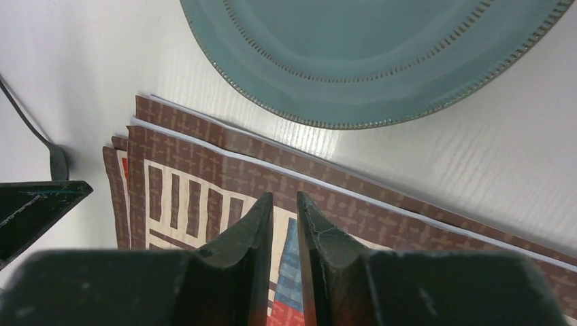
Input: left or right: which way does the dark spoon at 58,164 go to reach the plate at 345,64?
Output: right
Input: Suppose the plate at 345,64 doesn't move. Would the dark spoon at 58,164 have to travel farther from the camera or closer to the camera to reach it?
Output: closer
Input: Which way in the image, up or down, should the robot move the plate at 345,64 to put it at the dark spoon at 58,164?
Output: down
